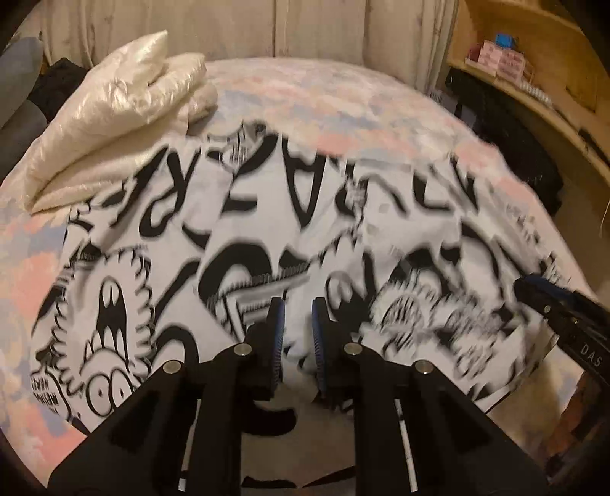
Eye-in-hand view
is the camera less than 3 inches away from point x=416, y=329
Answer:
nope
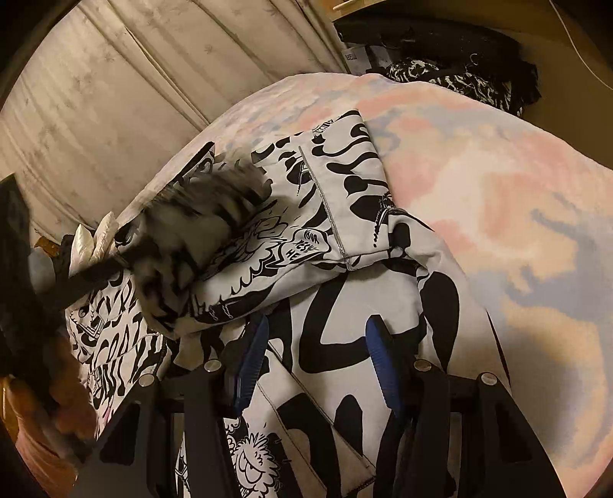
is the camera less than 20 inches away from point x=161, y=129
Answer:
nope
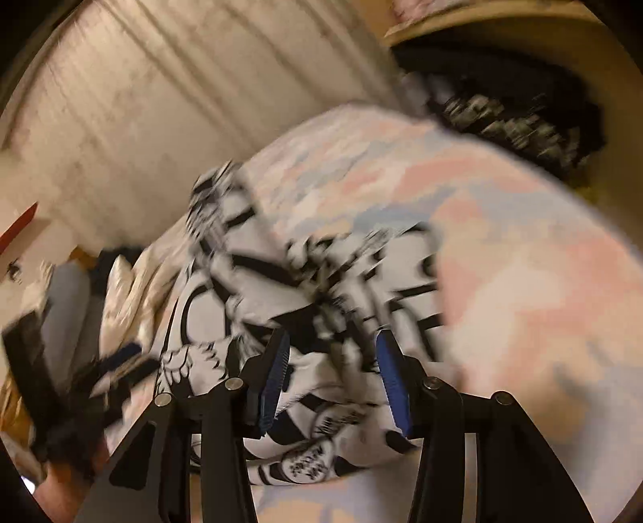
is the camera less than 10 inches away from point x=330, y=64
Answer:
nope
